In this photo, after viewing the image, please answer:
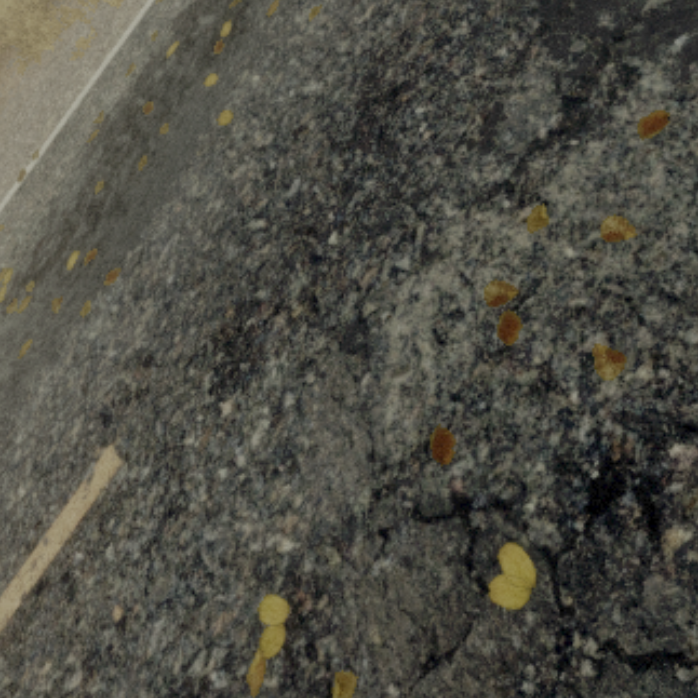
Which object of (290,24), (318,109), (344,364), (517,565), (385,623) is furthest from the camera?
(290,24)

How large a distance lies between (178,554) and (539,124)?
2670 mm

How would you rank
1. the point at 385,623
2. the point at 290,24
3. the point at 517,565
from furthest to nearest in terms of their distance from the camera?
the point at 290,24 > the point at 385,623 > the point at 517,565

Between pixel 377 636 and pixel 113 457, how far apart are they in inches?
76.2

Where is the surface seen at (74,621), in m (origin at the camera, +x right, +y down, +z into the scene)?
(-1.39, 1.34, 3.89)

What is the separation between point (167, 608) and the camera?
139 inches

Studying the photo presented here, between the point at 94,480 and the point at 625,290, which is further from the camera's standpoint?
the point at 94,480

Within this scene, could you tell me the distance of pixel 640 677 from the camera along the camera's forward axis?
2354mm

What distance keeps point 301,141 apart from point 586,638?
9.30 feet

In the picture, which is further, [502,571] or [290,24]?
[290,24]

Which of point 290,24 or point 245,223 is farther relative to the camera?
point 290,24

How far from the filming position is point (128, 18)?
6.58 metres

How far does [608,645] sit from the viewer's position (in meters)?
2.42

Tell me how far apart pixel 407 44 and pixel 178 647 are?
10.6 ft

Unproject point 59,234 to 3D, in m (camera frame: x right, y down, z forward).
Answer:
(-2.28, -0.93, 5.44)

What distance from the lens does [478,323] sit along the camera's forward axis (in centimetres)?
296

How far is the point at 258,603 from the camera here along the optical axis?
3241 mm

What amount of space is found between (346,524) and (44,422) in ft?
8.20

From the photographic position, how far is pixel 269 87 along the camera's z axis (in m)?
4.34

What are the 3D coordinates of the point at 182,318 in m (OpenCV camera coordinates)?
(-0.97, -0.21, 4.12)

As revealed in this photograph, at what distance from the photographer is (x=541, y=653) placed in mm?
2537

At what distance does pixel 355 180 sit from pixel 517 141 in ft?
3.02

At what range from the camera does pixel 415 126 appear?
3.46 meters
